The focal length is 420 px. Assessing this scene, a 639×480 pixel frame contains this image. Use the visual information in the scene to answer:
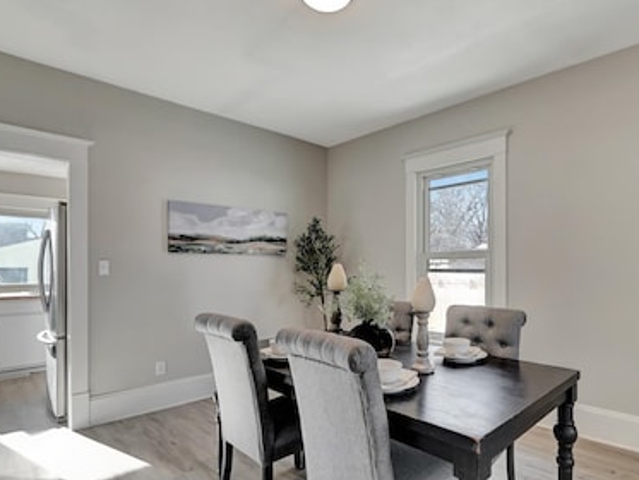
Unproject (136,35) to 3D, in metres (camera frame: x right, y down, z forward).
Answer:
(-1.10, -1.24, 2.80)

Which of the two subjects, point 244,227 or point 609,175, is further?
point 244,227

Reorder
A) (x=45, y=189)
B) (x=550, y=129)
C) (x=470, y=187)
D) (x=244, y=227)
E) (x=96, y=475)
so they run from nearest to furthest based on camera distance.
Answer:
(x=96, y=475) < (x=550, y=129) < (x=470, y=187) < (x=244, y=227) < (x=45, y=189)

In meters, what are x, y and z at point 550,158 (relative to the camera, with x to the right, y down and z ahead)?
(1.70, -0.58, 2.93)

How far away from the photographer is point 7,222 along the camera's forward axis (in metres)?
5.71

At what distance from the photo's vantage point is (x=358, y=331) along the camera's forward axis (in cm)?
204

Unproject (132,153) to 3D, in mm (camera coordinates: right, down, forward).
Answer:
(-1487, -679, 3632)

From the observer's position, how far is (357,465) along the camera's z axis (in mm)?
1296

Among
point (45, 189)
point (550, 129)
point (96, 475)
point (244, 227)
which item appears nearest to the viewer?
point (96, 475)

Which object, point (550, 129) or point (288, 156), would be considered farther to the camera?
point (288, 156)

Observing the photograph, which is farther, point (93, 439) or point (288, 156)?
point (288, 156)

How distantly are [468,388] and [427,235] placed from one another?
7.89 feet

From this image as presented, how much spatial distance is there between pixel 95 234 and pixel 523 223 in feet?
10.8

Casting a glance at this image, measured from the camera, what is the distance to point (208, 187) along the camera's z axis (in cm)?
400

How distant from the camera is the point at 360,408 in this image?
1241 mm

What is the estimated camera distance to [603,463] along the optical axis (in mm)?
2259

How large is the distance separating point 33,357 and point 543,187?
18.4ft

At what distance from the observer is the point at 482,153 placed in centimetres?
334

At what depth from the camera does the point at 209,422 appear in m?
3.25

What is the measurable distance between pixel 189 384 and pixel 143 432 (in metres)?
0.71

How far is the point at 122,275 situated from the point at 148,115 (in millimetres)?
1337

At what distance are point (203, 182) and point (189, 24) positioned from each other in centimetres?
155

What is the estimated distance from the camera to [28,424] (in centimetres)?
336
